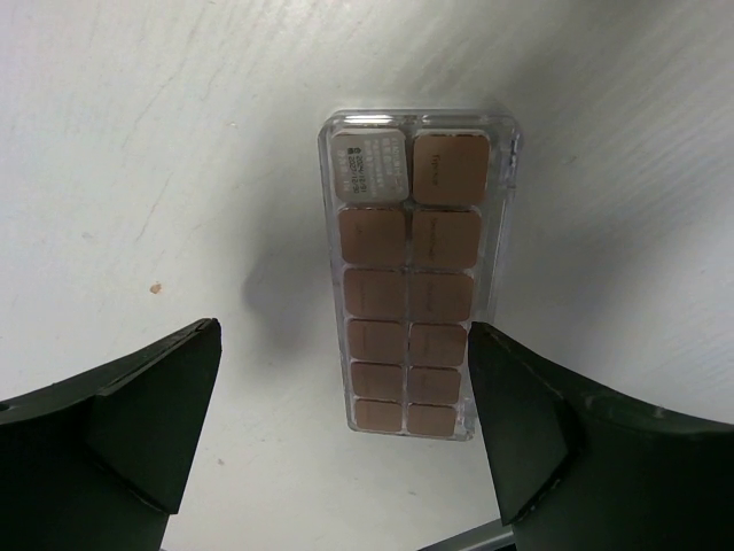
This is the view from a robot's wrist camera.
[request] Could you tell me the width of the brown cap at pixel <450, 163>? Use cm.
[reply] 1.8cm.
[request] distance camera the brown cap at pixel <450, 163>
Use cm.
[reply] 11.3cm.
